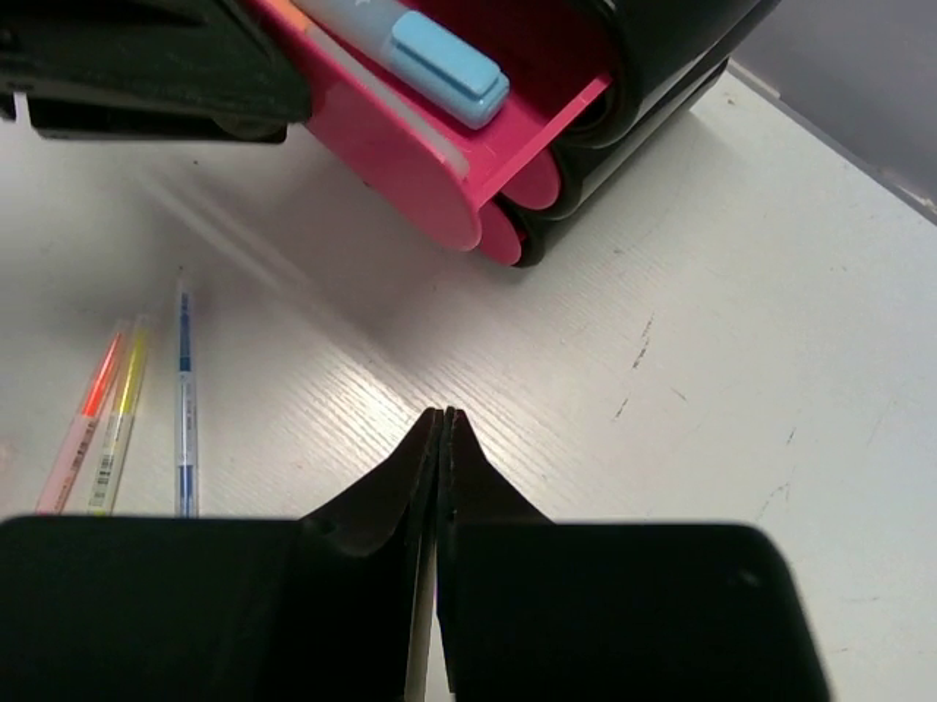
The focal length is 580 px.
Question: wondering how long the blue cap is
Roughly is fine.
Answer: About 2in.

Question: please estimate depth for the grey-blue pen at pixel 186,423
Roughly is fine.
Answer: That's 12in.

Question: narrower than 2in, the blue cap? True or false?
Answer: true

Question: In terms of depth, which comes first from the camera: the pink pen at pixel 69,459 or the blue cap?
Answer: The blue cap, by the look of it.

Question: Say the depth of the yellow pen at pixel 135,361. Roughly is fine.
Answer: Approximately 12in.

